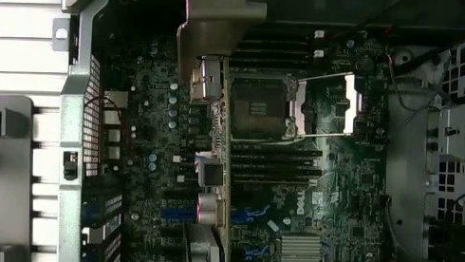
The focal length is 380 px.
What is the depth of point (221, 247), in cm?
13.9
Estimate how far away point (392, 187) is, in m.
0.418
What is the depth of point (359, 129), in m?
0.406
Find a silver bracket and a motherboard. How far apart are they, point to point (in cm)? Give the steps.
Silver bracket: pixel (219, 10), depth ≈ 11.7 cm
Motherboard: pixel (306, 136), depth ≈ 39.4 cm
Difference across the image ≈ 11.9 cm
Depth difference = 39.4 − 11.7 = 27.7 cm
Distance = √(difference across the image² + depth difference²) = √(11.9² + 27.7²) = 30.1 cm
